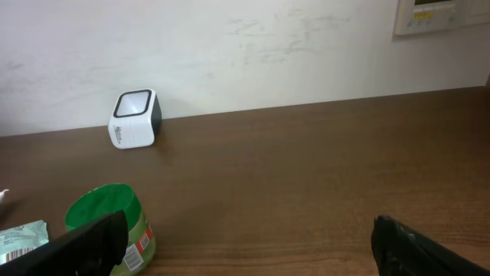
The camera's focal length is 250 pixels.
With sorted(objs, key=lambda o: o.x), would the small barcode label at (133, 260) appear after or before a detection at the image's centre column?
=> before
Rotating the picture 90 degrees counterclockwise, which would sit farther right, the small round green-lidded jar at (112, 198) or the small barcode label at (133, 260)?
=> the small barcode label
If the small barcode label at (133, 260) were pushed to the right in the image, would it end up nearer the photo's centre?
=> yes
